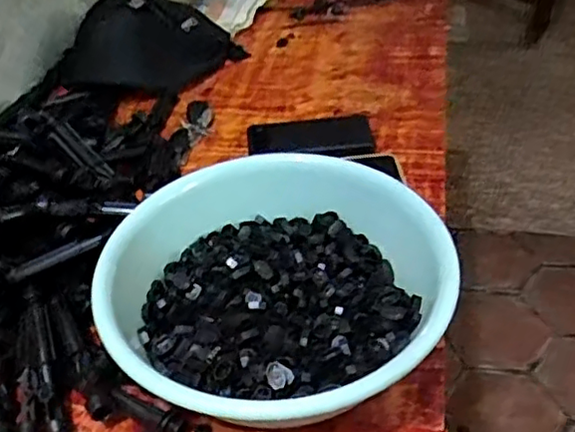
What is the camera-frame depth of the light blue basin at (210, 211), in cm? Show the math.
Edge pixels: (90, 288), (459, 288)
True span across the line of sight: about 33.2 cm
Span in pixels = 459 - 90 = 369 px
Focal length: about 640 px
Distance = focal length * true span / span in pixels = 640 * 33.2 / 369 = 57.6 cm
